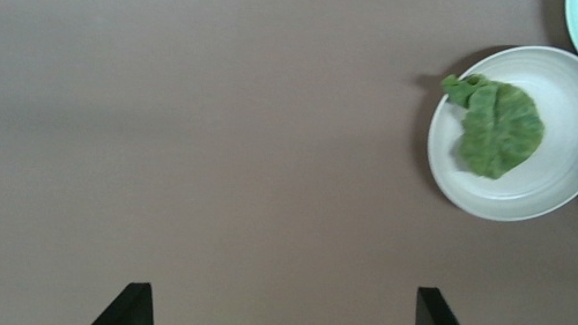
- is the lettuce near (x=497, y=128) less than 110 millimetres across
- yes
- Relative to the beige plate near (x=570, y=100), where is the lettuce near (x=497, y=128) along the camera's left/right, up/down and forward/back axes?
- 80 millimetres to the left, 32 millimetres down, 2 millimetres forward
